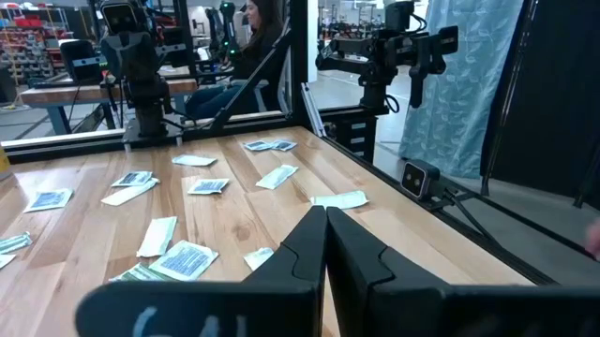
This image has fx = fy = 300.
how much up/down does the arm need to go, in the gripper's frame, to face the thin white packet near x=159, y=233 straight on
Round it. Shift 6 inches down to line up.
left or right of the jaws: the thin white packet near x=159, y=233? Easy: left.
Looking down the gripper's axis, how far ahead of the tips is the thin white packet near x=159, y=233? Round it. The thin white packet near x=159, y=233 is 10 inches ahead.
